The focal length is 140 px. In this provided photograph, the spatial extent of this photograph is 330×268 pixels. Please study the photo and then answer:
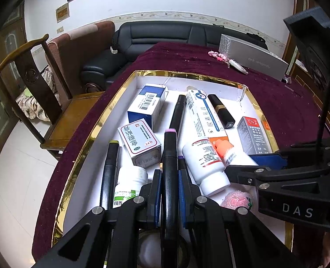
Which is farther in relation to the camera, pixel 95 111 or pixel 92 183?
pixel 95 111

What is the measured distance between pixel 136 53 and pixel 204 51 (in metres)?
0.99

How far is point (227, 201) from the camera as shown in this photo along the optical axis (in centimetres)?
10.5

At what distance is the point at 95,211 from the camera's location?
6.1 centimetres

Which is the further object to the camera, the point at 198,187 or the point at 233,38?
the point at 233,38

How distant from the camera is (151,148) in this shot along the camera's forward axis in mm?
133

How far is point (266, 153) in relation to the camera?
0.449 ft

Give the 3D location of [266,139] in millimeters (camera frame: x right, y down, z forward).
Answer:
(143, 6, 152)

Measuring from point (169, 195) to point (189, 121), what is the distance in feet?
0.44

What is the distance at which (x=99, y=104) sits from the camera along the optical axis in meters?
0.23

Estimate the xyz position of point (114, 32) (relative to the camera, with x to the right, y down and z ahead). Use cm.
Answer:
(-62.6, -125.1, 122.8)

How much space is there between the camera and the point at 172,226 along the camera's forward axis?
0.08 metres

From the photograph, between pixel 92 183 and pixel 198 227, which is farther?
pixel 92 183

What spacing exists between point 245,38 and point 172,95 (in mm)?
1571

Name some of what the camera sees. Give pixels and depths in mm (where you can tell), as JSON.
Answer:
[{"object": "orange cap", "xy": [222, 148], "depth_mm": 147}, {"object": "tape roll", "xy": [150, 250], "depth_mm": 92}, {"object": "black sofa", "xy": [167, 34], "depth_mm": 1148}, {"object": "silver box", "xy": [253, 54], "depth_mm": 367}, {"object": "pink cap", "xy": [169, 153], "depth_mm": 127}, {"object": "wooden chair", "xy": [35, 79]}]

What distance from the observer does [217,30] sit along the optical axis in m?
1.06

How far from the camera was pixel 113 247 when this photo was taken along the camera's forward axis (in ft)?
0.13

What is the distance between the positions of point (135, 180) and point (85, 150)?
0.06m
